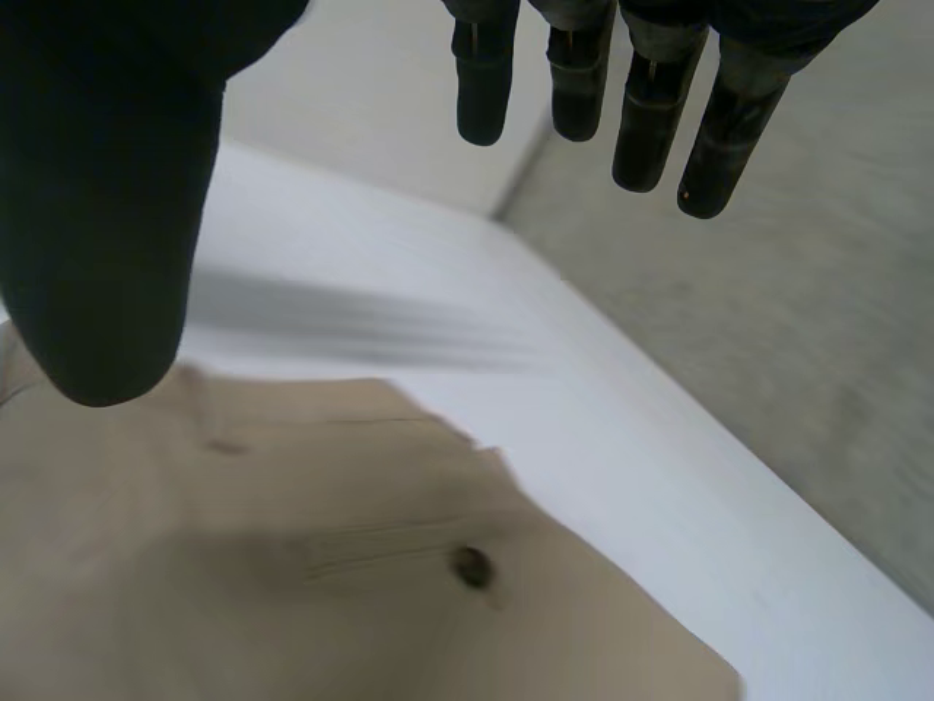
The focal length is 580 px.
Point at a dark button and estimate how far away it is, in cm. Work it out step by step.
Pixel: (469, 567)
Edge pixels: (454, 549), (491, 585)
Size in pixels = sqrt((491 - 454)^2 + (585 - 549)^2) = 52 px
Physical size: about 2.6 cm
Distance = focal length * physical size / size in pixels = 580 * 2.6 / 52 = 29.0 cm
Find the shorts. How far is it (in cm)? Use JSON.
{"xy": [292, 570], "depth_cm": 24.7}
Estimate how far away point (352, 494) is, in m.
0.301
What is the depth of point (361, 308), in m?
0.494
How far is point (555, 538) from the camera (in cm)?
34.8
